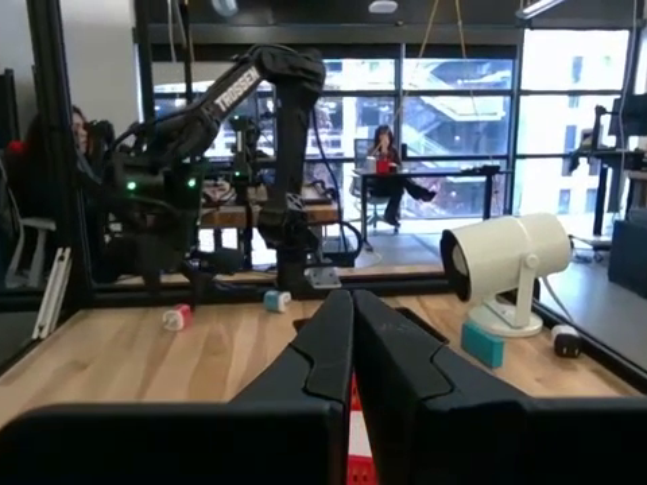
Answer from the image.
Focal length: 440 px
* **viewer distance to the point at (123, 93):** 3.2m
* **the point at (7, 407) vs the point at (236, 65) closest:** The point at (7, 407)
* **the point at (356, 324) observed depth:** 0.1m
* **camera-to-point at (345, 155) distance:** 4.3m
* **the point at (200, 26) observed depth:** 4.0m
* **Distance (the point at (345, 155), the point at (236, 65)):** 3.7m
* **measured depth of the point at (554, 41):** 4.2m
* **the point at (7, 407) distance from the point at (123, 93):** 3.3m
